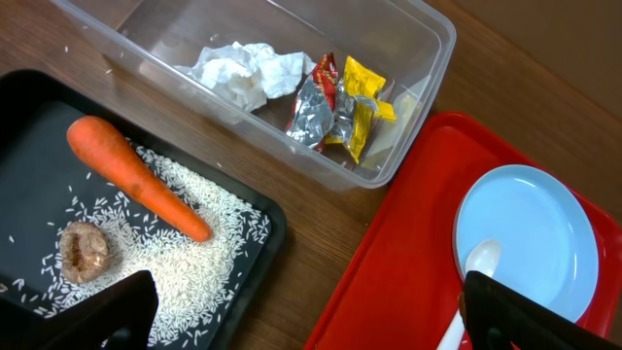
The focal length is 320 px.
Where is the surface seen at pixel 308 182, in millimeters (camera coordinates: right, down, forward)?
(-3, 7, 333)

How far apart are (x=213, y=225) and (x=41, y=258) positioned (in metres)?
0.14

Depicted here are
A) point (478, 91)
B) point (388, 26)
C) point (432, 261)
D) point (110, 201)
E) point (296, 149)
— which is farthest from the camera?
point (478, 91)

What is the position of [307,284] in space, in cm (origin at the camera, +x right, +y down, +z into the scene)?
(-0.4, 10.8, 31.2)

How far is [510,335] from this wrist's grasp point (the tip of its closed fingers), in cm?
5.3

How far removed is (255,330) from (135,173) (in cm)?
17.8

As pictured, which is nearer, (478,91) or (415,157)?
(415,157)

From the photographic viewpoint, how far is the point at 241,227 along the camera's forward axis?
306mm

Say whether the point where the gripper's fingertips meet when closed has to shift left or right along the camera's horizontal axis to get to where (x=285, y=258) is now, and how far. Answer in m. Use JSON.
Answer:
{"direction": "left", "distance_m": 0.025}

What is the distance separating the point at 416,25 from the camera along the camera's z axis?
11.73 inches

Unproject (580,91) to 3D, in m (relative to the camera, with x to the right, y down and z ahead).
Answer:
(0.378, -0.117, 0.438)

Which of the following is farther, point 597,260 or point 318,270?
point 597,260

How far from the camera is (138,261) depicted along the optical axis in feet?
0.92

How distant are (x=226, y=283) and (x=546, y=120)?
0.45 metres

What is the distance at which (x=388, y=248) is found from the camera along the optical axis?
334mm

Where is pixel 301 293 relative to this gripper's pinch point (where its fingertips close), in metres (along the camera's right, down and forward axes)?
(-0.009, 0.082, 0.214)

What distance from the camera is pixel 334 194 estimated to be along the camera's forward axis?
0.34 metres

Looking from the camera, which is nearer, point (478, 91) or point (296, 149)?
point (296, 149)

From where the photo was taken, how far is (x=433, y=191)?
35.9 cm

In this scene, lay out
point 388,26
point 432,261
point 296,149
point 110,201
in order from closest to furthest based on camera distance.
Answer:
1. point 296,149
2. point 110,201
3. point 388,26
4. point 432,261

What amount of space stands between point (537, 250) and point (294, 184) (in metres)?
0.30

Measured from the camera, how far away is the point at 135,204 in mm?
291

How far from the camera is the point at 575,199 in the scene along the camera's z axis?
37.0 centimetres

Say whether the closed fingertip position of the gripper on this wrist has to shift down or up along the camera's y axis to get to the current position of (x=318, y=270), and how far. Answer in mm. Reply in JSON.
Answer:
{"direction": "down", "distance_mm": 62}

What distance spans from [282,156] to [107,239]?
0.573 ft

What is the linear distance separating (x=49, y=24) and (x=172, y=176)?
199 millimetres

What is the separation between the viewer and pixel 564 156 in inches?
16.19
